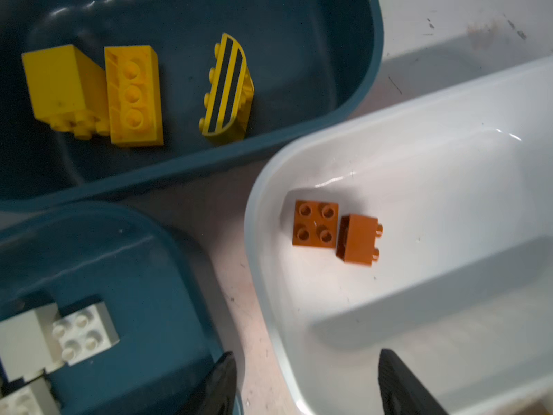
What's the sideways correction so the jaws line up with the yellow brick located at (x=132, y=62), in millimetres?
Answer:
Left by 123 mm
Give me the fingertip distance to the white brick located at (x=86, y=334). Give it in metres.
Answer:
0.178 m
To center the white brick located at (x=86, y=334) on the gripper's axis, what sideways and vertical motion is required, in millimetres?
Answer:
Left by 159 mm / down by 54 mm
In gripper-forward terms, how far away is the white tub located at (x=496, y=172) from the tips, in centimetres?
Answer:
12.8 cm
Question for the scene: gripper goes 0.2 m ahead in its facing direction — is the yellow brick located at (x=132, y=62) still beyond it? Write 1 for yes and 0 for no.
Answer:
0
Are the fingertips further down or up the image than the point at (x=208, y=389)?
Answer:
Up
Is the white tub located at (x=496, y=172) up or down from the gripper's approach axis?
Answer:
Up
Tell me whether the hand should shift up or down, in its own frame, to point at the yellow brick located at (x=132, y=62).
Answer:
Up
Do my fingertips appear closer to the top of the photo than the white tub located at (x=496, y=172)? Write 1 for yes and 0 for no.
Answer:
0
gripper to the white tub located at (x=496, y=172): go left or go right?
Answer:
Right
